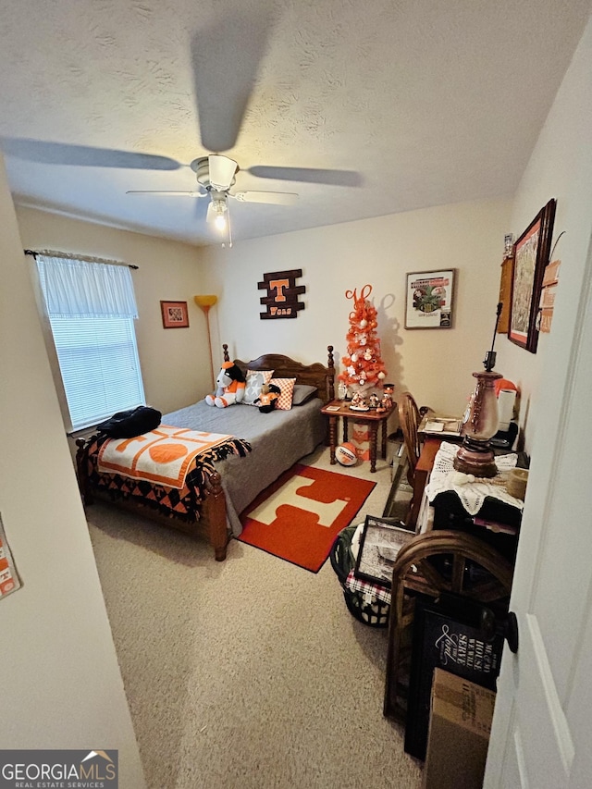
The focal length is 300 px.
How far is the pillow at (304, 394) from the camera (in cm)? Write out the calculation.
Edges: (292, 395), (316, 395)
Actual size: about 27.4 cm
Size in pixels = 316 - 292 = 24 px
Depth = focal length * actual size / size in pixels = 300 * 27.4 / 24 = 342.5 cm
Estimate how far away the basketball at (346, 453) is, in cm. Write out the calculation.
Edges: (347, 442), (347, 467)
Actual size: about 25.5 cm
Size in pixels = 467 - 442 = 25 px
Depth = focal length * actual size / size in pixels = 300 * 25.5 / 25 = 306.0 cm
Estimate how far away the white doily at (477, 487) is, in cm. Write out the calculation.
Edges: (427, 501), (522, 501)
Actual size: about 32.1 cm
Size in pixels = 522 - 427 = 95 px
Depth = focal length * actual size / size in pixels = 300 * 32.1 / 95 = 101.4 cm
